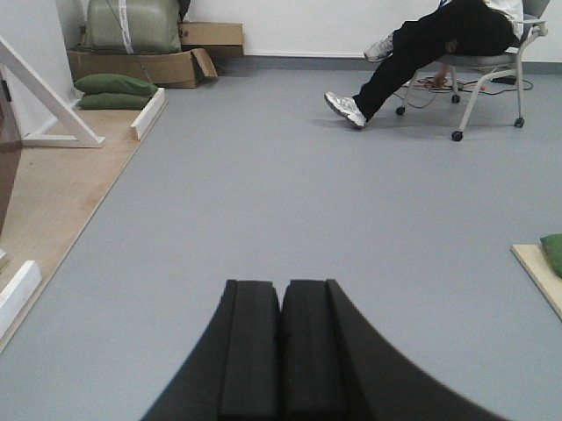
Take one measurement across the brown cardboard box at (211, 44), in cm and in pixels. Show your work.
True span ≈ 23.7 cm
Opposite edges: (211, 23), (211, 56)
Span in the image = 56 - 23 = 33 px
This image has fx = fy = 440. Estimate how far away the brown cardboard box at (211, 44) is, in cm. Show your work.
Depth = focal length · true span / span in the image = 440 · 23.7 / 33 = 316.0 cm
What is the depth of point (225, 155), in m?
2.260
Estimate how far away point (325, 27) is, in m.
3.493
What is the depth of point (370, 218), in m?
1.787
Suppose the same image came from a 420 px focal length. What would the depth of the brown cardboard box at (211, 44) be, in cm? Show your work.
Depth = focal length · true span / span in the image = 420 · 23.7 / 33 = 301.6 cm
